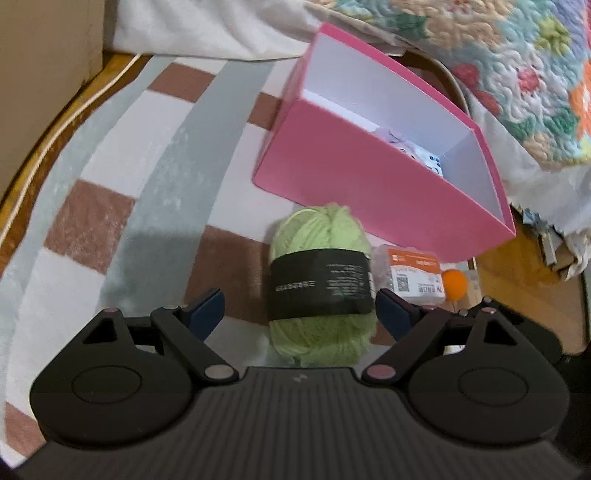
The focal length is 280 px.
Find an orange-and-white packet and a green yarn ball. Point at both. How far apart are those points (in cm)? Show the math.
Orange-and-white packet: pixel (415, 275), depth ≈ 25.1 cm
Green yarn ball: pixel (320, 284), depth ≈ 16.1 cm
Difference in the image plane ≈ 10.3 cm
Depth difference = 25.1 − 16.1 = 9.0 cm
Distance = √(difference in the image plane² + depth difference²) = √(10.3² + 9.0²) = 13.7 cm
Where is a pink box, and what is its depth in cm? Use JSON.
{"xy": [369, 188], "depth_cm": 22.8}
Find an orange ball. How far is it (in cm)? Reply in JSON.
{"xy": [455, 281], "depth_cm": 27.5}
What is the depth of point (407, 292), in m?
0.237
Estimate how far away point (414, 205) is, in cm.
23.5
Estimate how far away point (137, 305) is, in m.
0.168
